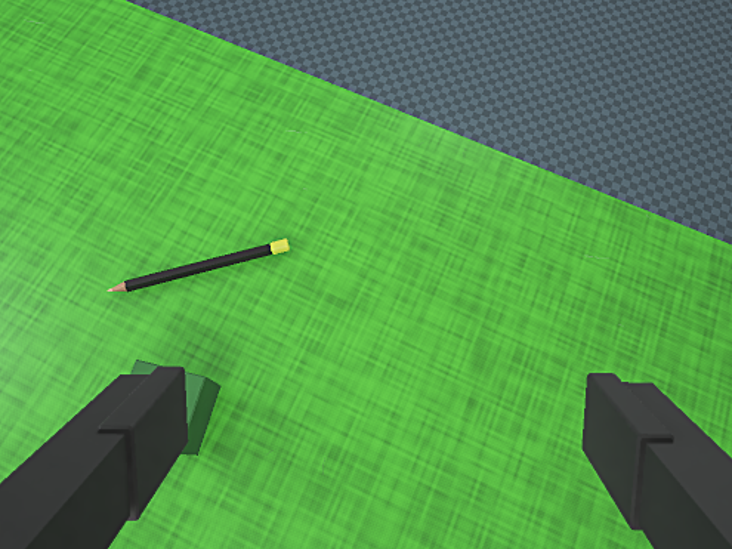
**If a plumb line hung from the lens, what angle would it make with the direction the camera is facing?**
18°

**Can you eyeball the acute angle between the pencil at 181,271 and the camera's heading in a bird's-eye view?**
70°

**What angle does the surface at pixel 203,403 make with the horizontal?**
89°

